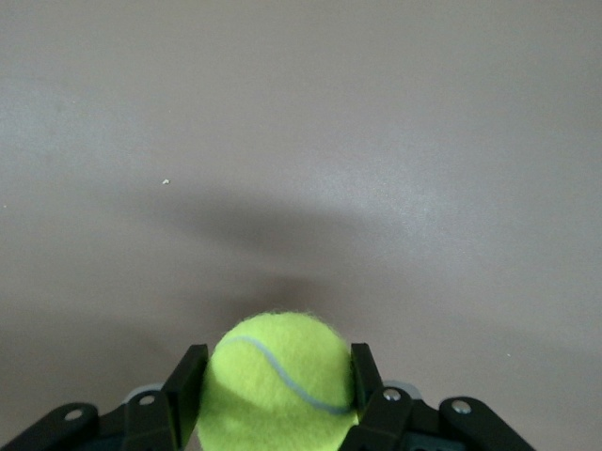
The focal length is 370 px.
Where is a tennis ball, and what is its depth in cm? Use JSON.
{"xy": [277, 392], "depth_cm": 12.2}
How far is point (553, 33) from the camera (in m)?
0.285
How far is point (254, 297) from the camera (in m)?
0.313
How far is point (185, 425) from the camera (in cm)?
12.3
